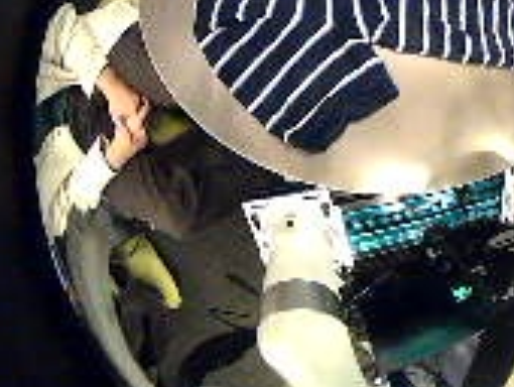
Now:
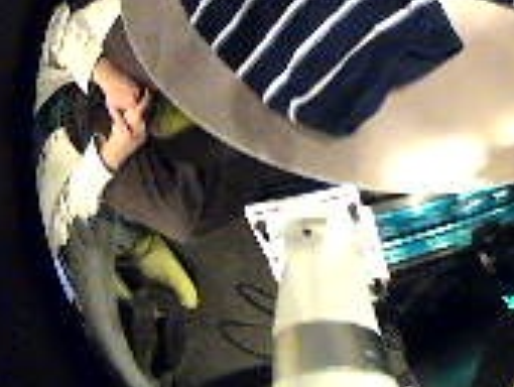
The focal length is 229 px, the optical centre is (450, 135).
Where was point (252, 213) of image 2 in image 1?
[249, 207]
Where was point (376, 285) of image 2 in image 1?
[343, 272]
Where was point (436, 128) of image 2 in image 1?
[383, 149]
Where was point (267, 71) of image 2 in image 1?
[268, 109]
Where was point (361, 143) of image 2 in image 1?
[330, 159]
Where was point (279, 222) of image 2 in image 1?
[269, 215]
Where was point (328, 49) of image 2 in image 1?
[308, 97]
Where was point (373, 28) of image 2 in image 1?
[337, 84]
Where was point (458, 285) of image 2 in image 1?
[413, 276]
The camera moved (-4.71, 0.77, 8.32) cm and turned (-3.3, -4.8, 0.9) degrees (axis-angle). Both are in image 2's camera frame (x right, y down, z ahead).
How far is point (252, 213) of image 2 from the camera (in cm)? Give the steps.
Match in image 1: (249, 207)
Lens distortion: too large to triangulate
Depth by eye ~ 17.9 cm
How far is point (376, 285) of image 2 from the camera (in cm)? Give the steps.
Match in image 1: (343, 272)
Lens distortion: too large to triangulate
Depth by eye ~ 26.9 cm
